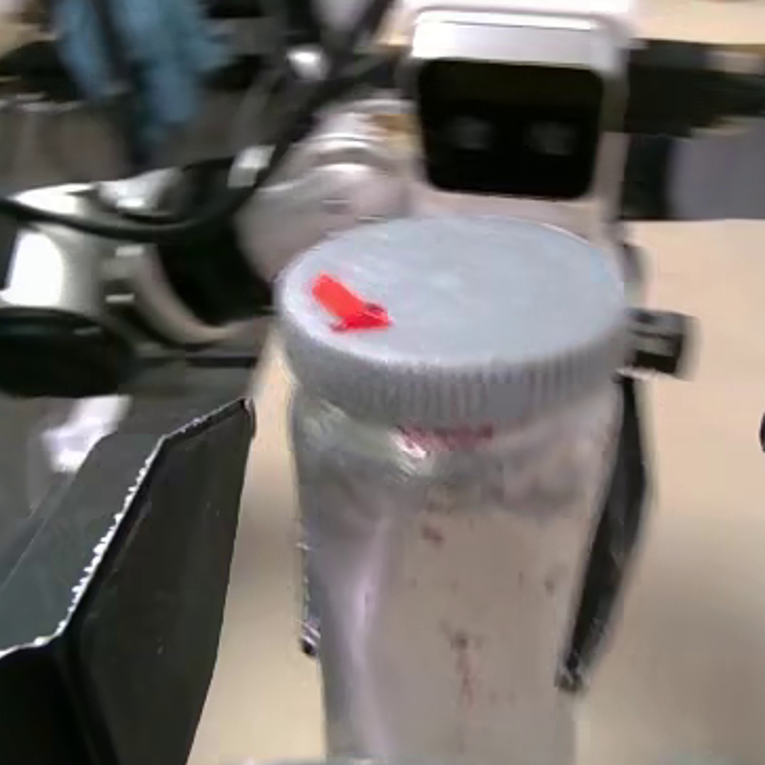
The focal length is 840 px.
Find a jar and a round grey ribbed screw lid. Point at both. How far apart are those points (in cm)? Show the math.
Jar: pixel (458, 344), depth ≈ 9.5 cm
Round grey ribbed screw lid: pixel (508, 308), depth ≈ 10.3 cm
Offset across the image ≈ 0.8 cm
Depth offset = 10.3 - 9.5 = 0.8 cm
Straight-line distance = sqrt(offset across the image^2 + depth offset^2) = sqrt(0.8^2 + 0.8^2) = 1.1 cm
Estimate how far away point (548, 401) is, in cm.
9.6
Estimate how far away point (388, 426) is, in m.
0.095
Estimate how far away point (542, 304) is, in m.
0.104
